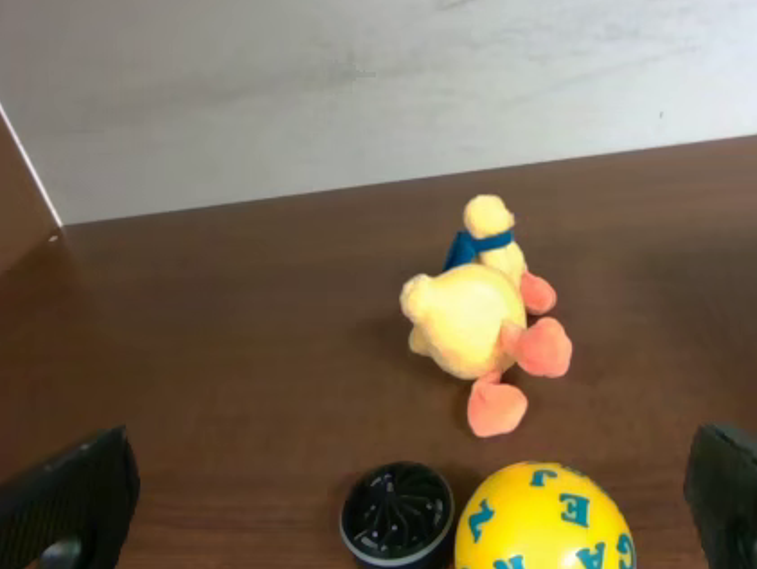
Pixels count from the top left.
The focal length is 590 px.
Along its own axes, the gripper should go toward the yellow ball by 4.7 centimetres to the right and 10.7 centimetres down.
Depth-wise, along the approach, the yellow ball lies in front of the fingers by 7.4 centimetres.
